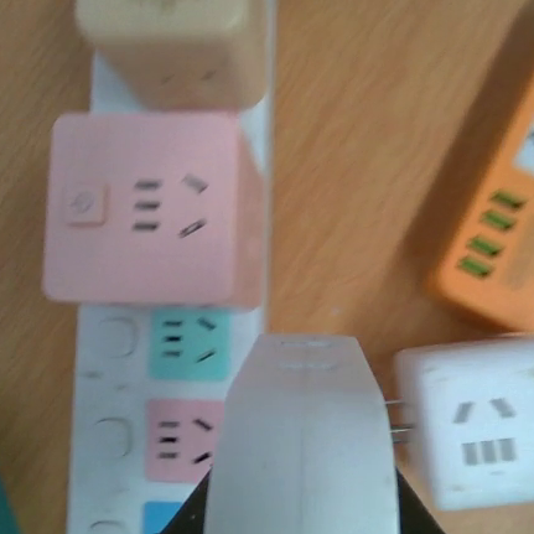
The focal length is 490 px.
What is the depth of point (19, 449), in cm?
23.2
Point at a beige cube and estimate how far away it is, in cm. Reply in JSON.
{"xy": [186, 55], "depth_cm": 15.9}
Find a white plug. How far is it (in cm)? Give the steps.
Location: (499, 436)
Opposite edges: (487, 342), (506, 504)
Apparent span = sqrt((506 - 487)**2 + (504 - 342)**2) = 163 px
Actual span ~ 5.6 cm
Distance from the camera = focal length * actual span / apparent span = 490 * 5.6 / 163 = 16.8 cm
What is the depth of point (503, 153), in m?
0.20
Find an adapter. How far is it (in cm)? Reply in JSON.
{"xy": [508, 263], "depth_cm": 19.6}
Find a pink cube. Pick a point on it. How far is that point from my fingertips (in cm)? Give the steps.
Where the fingertips would meet: pixel (302, 465), depth ~ 9.5 cm
Pink cube: pixel (156, 205), depth ~ 14.5 cm
Forward = object depth - fingertip depth = 14.5 - 9.5 = 5.0 cm
Right of the fingertips ~ -4.3 cm
Down from the fingertips ~ -6.0 cm
Straight-line distance = sqrt(forward**2 + right**2 + down**2) = sqrt(5.0**2 + (-4.3)**2 + (-6.0)**2) = 8.9 cm
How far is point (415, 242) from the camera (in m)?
0.23
